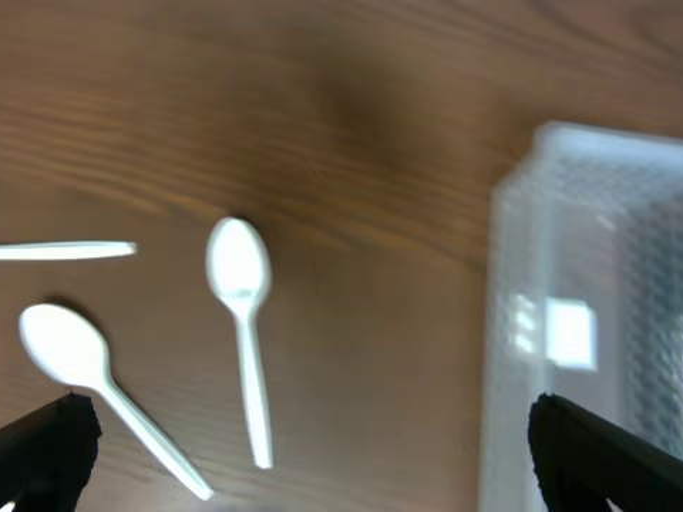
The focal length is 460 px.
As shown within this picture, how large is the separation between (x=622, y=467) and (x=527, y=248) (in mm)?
233

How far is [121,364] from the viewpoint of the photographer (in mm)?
304

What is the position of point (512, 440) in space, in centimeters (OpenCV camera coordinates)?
(10.0, 10.8, 27.8)

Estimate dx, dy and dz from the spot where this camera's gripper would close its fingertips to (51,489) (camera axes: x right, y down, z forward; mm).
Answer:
(-45, 9, -15)

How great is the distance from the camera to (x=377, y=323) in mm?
335

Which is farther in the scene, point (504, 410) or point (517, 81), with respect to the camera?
point (517, 81)

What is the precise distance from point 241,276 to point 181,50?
186 millimetres

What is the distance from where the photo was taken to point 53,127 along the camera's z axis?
0.33 m

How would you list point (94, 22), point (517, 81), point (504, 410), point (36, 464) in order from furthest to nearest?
point (517, 81) → point (94, 22) → point (504, 410) → point (36, 464)

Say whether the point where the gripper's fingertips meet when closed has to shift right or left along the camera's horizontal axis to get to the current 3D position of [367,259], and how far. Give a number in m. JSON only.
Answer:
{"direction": "right", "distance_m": 0.026}

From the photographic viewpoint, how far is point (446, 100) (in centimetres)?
37.6

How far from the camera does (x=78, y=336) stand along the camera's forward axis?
0.29m

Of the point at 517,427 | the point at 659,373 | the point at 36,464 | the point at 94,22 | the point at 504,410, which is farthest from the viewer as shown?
the point at 94,22

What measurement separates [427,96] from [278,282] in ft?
0.63

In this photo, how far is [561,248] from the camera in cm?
36.5

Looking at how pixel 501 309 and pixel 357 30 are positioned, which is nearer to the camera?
pixel 501 309

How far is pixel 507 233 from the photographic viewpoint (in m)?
0.33

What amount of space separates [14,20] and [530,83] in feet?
1.35

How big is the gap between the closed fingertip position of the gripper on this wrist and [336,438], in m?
0.24

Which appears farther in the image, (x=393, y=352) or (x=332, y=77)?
(x=332, y=77)

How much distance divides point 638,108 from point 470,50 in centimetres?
14.9

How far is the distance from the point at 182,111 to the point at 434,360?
0.26 meters

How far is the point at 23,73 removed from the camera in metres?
0.33

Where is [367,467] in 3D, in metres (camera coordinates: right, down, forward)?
(0.017, 0.145, 0.317)

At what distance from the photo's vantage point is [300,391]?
0.32 metres

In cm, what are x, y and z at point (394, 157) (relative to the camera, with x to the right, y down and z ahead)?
(4.0, -7.6, 36.0)

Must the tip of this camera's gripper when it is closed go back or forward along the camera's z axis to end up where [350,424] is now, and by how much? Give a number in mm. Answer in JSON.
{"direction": "forward", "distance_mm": 225}
